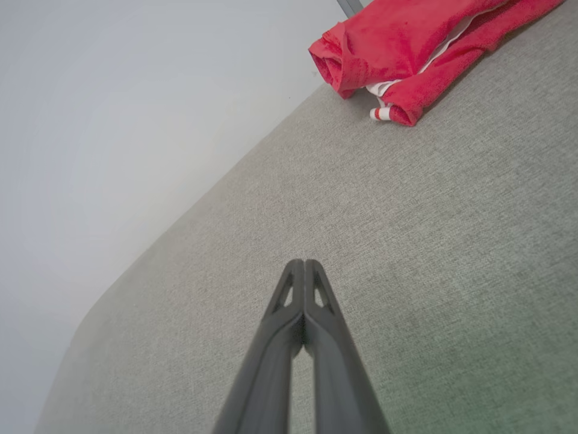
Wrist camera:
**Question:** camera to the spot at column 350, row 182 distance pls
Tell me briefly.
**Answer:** The z-distance from the camera to the spot at column 350, row 182 is 0.214 metres.

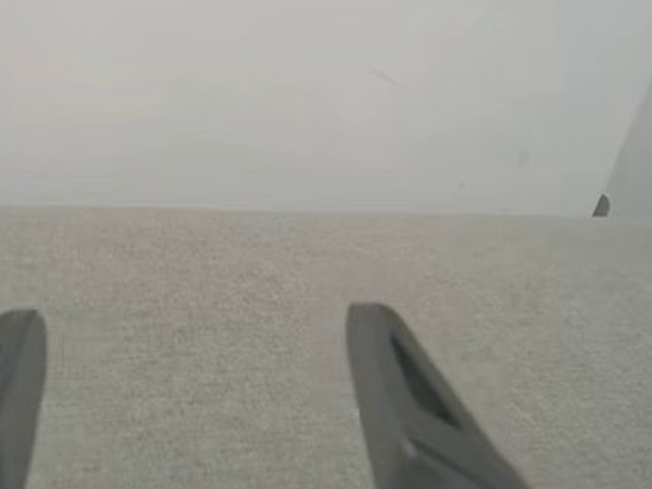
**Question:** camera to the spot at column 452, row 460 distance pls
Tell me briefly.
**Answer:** The z-distance from the camera to the spot at column 452, row 460 is 0.079 metres.

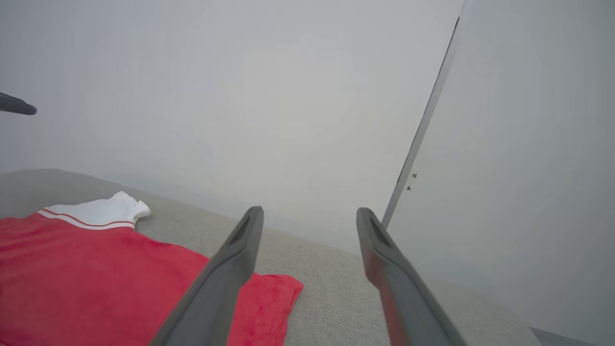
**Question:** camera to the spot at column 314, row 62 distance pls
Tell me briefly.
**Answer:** The z-distance from the camera to the spot at column 314, row 62 is 0.508 metres.

